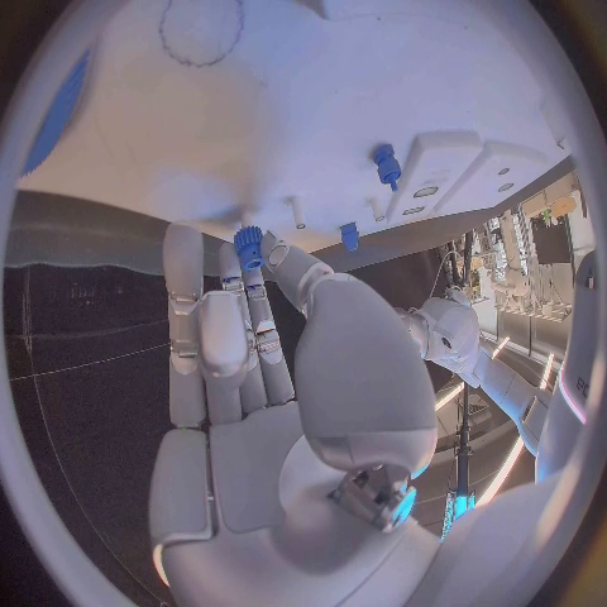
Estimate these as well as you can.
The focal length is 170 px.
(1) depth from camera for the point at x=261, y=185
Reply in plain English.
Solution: It's roughly 9.8cm from the lens.
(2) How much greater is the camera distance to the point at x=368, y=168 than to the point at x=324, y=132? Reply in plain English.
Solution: The gap is 3.1cm.
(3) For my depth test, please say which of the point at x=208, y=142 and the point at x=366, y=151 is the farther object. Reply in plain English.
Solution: My answer is the point at x=366, y=151.
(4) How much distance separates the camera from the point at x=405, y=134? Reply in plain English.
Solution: 6.9cm from the camera.
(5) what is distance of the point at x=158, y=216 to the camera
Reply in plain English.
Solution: It's 8.6cm away.
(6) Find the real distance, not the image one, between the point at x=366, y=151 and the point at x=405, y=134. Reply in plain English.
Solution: Around 2.6cm.
